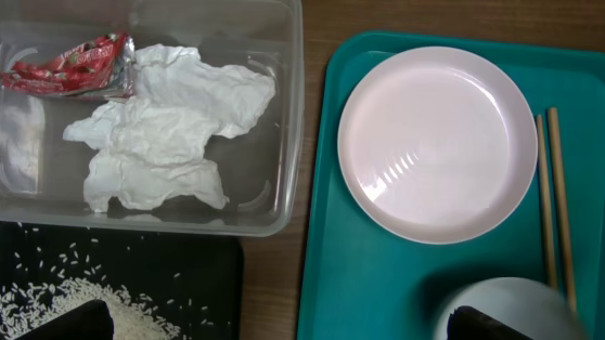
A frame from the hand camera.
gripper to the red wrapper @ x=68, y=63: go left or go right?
left
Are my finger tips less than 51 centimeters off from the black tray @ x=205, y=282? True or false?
true
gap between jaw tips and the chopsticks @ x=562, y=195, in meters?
0.374 meters
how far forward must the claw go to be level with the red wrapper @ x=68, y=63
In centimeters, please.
27.0 centimeters
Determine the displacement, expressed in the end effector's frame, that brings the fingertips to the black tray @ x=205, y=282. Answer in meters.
0.075 meters left, 0.156 meters down, 0.203 meters forward
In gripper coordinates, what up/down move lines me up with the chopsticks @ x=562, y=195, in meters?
0.079 meters down
